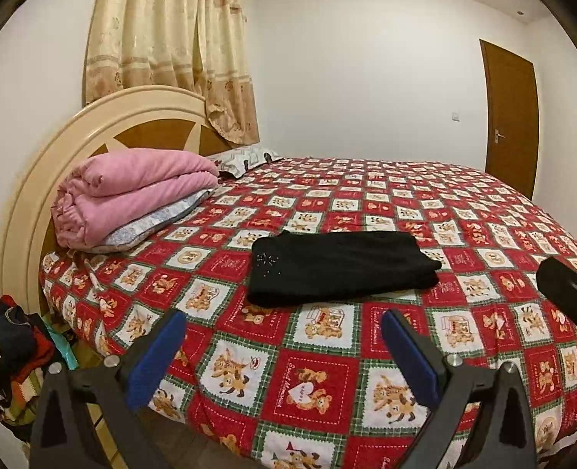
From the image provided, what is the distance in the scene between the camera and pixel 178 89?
39.93 inches

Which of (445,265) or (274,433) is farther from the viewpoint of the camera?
(445,265)

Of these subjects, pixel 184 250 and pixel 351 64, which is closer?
pixel 184 250

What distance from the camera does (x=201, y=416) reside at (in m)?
0.197

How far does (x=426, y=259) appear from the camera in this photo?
0.340 metres

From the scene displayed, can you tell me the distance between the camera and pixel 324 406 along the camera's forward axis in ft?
0.658

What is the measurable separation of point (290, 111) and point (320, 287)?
2324mm

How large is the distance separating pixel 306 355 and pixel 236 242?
1.004 feet

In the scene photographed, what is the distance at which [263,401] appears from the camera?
21.2 cm

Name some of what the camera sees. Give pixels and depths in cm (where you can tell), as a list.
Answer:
- brown door (512, 110)
- folded pink blanket (134, 195): 51.4 cm
- red bear-patterned bedspread (462, 218): 54.2 cm
- cream headboard (37, 195)

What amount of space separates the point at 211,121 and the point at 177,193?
90.9 cm

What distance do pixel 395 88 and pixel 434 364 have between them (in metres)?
2.555

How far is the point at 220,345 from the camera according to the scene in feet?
0.905

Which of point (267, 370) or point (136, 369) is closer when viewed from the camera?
point (136, 369)

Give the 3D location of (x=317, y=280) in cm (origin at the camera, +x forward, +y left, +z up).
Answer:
(33.5, -4.3, -6.6)

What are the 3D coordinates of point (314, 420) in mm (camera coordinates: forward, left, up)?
(188, -29, -193)

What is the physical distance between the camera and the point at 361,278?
1.068ft

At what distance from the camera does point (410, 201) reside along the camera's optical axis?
71.5 cm
